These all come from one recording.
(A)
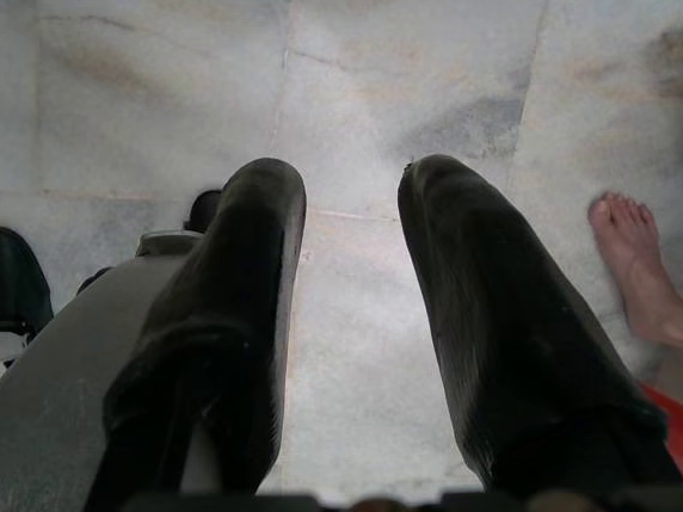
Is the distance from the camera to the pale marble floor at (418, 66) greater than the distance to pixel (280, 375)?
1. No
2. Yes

2

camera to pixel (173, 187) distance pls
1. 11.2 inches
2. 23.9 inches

2

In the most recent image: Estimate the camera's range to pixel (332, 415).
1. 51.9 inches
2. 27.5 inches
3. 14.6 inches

2

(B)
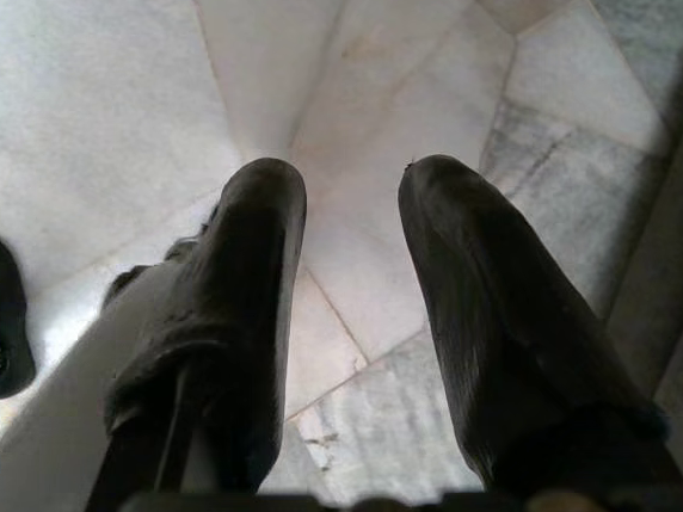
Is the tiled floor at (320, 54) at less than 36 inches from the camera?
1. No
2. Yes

2

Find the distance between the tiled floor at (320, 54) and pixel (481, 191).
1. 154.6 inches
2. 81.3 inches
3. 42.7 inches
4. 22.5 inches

4

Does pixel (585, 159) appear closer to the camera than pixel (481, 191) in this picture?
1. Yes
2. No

2

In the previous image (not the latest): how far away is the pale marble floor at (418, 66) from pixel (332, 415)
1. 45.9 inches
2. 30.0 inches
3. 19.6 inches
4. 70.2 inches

3

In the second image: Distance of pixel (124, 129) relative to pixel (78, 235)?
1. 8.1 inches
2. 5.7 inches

2

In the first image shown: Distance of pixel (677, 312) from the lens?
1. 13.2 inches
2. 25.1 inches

2

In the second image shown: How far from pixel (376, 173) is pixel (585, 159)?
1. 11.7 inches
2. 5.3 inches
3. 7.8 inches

1

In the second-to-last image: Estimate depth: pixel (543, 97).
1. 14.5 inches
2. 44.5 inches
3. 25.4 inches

3

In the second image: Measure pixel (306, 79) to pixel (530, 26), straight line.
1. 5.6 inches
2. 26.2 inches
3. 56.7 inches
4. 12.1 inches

4

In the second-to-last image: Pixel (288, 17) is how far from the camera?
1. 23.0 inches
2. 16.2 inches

1

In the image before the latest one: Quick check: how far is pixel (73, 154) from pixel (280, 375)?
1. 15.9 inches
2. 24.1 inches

2

